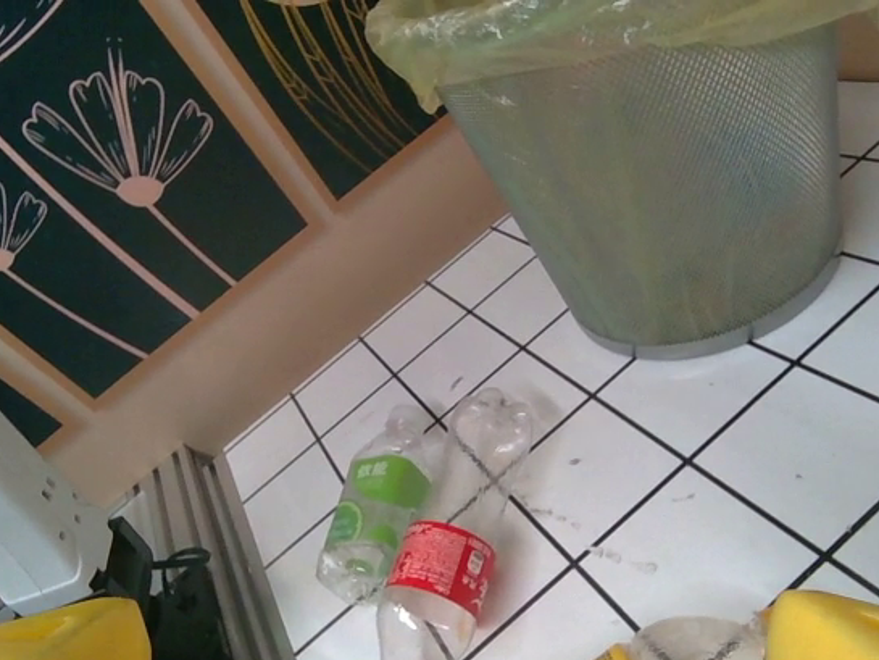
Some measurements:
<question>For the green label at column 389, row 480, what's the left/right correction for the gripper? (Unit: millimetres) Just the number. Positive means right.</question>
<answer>-41</answer>
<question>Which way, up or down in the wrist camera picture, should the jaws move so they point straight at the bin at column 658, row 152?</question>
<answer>up</answer>
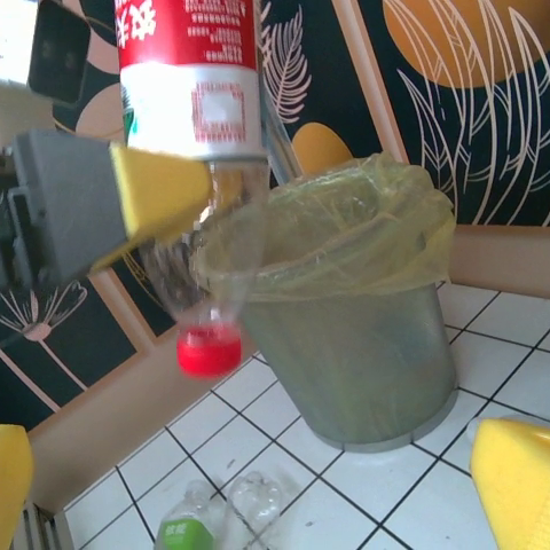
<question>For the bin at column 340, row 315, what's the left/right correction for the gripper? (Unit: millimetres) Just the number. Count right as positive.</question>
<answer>95</answer>
